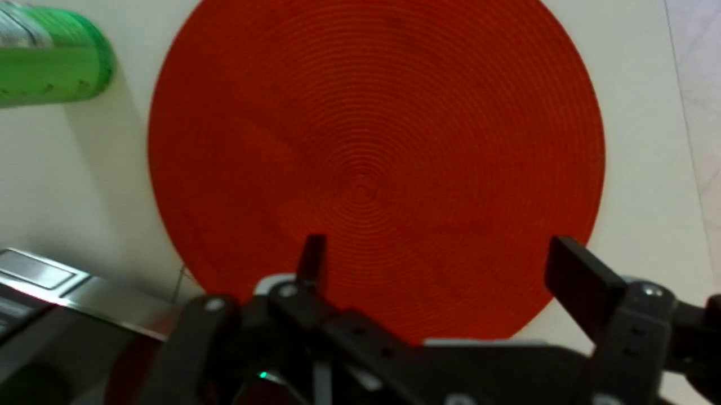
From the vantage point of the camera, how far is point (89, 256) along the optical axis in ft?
1.312

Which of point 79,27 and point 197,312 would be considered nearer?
point 197,312

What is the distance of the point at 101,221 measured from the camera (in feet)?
1.266

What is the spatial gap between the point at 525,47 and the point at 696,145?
0.147 meters

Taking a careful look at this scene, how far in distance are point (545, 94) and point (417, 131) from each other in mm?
96

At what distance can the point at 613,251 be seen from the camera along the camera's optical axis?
0.337 metres

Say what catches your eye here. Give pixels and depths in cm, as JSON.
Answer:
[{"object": "big round red woven disc", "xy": [366, 141], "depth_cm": 33.2}]

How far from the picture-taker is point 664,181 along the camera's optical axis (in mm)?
315

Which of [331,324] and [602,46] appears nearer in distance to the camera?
[331,324]

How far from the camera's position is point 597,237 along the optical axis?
33.5 cm

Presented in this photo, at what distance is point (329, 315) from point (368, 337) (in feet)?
0.045

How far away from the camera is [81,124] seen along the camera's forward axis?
0.356m

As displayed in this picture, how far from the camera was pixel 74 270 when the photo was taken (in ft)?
1.198

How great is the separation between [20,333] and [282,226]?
199mm

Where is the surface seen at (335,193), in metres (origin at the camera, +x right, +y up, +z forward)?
(-0.022, 0.008, 0.349)

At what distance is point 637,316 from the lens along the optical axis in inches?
3.81

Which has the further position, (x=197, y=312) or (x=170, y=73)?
(x=170, y=73)

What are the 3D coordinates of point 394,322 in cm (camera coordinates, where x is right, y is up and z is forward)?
(3.0, -11.0, 38.3)
